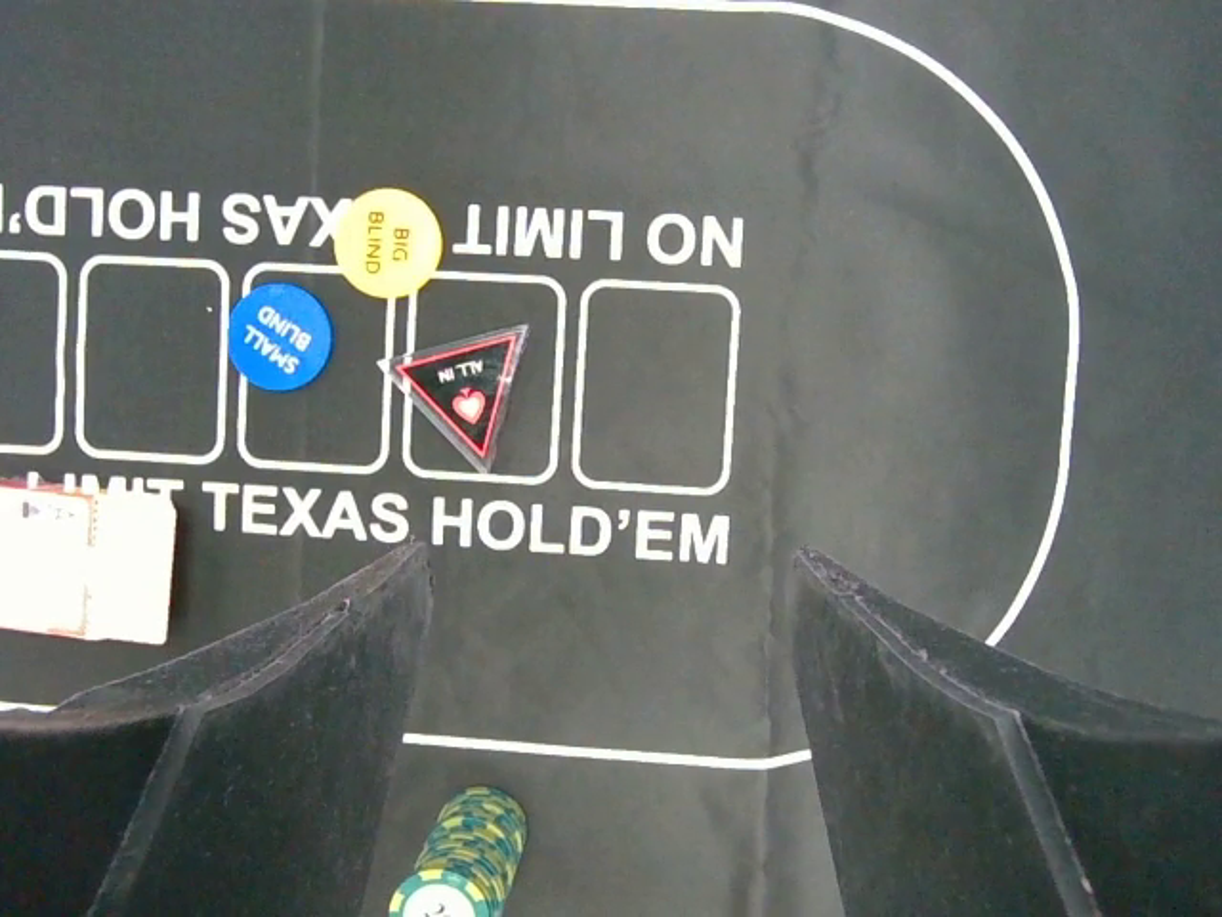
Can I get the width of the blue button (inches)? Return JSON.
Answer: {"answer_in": 1.9}
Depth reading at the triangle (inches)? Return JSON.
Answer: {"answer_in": 13.3}
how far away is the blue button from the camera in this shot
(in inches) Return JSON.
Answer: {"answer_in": 13.5}
